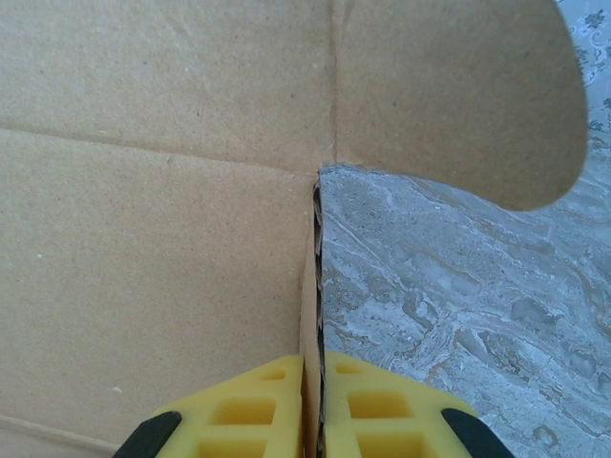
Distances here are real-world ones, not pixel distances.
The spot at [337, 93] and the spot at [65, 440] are 0.32 m apart.
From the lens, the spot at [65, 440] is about 0.23 m away.
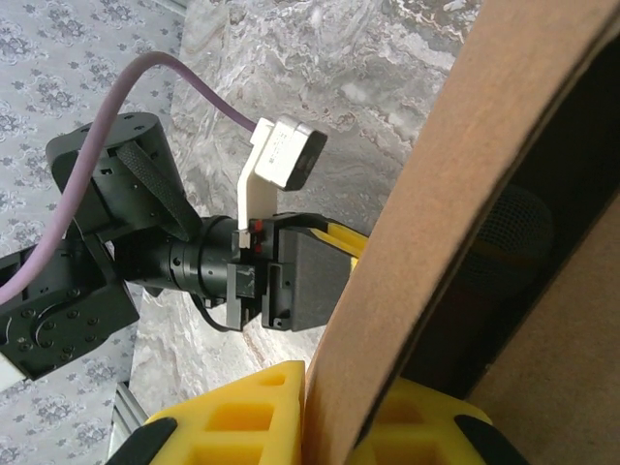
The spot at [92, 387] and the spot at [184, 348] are 0.31 m apart.
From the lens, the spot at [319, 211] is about 0.34 m away.
